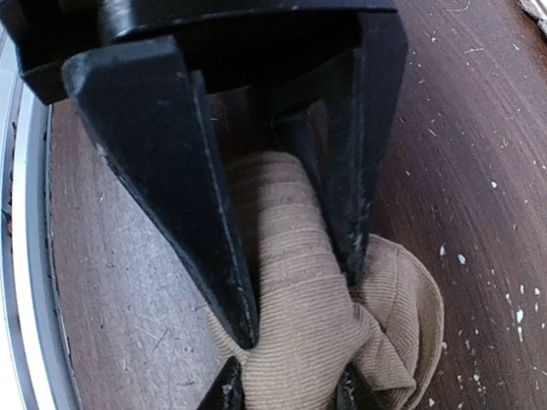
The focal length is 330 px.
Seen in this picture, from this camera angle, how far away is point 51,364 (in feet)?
0.352

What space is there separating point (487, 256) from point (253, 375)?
109 millimetres

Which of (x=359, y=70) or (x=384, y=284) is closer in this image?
(x=359, y=70)

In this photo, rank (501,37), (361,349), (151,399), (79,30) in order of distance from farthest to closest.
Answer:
(501,37) > (151,399) > (361,349) > (79,30)

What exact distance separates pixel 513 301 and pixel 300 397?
10.7 cm

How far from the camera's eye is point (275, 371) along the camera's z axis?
7.1 centimetres

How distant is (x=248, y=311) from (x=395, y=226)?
7.7cm

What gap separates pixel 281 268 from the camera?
3.08 inches

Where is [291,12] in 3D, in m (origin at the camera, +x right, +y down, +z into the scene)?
(0.003, -0.039, 0.060)

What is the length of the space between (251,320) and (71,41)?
8.0 cm

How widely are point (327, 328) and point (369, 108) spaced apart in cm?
5.4

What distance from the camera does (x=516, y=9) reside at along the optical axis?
0.594 ft

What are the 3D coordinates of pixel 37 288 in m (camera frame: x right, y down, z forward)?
(-0.102, 0.037, 0.117)

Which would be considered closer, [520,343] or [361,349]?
[361,349]

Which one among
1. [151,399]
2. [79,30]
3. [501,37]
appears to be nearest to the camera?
[79,30]

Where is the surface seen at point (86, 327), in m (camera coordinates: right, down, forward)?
(-0.074, 0.049, 0.112)

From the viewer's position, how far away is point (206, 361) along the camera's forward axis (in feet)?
0.361

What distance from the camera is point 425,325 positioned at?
10.9 cm

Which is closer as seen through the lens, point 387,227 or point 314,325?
point 314,325

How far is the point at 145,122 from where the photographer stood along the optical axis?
0.052 m

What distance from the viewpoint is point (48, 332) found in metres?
0.112

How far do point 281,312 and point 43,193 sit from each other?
0.421 ft

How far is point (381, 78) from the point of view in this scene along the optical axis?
77 mm
